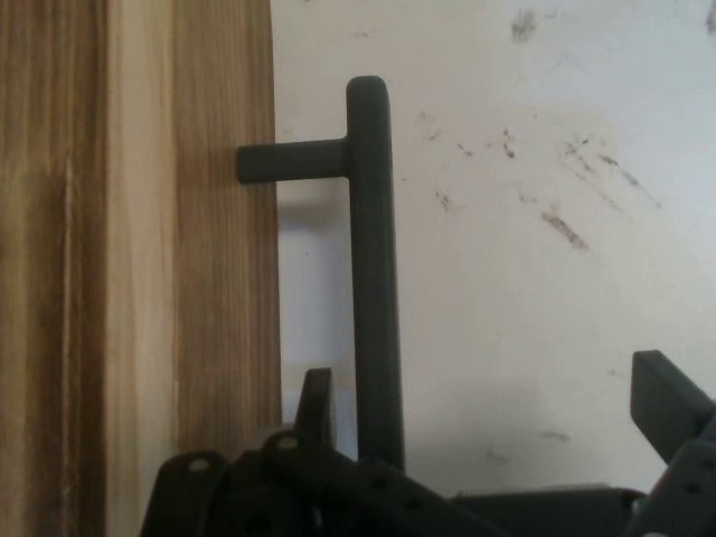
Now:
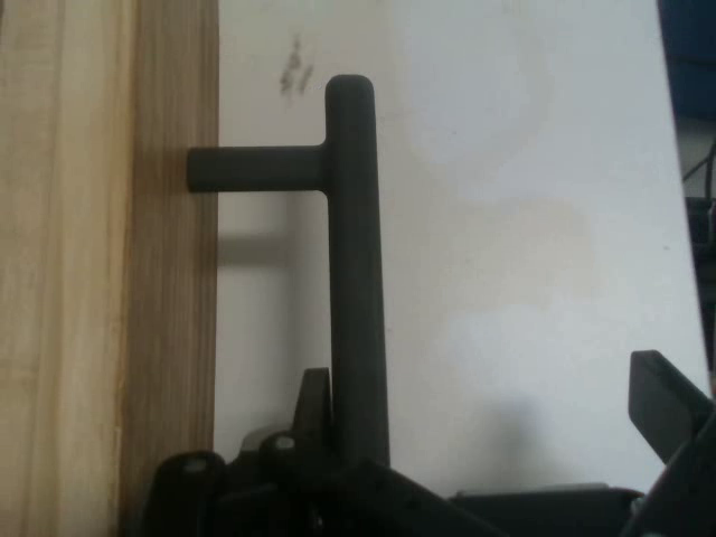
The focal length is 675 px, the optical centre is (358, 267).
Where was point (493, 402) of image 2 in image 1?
out of view
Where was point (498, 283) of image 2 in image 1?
out of view
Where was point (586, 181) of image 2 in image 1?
out of view
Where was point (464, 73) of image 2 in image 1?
out of view
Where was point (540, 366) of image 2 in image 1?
out of view
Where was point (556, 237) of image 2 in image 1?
out of view
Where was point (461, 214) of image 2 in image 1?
out of view
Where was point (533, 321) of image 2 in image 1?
out of view
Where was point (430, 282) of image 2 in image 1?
out of view
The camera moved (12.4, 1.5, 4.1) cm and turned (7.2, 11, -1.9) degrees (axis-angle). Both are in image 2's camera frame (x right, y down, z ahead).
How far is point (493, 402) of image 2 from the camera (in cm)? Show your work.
In image 1: out of view, so can't triangulate
Estimated depth ≈ 25.2 cm
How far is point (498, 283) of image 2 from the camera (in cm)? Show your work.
In image 1: out of view, so can't triangulate
Estimated depth ≈ 26.4 cm
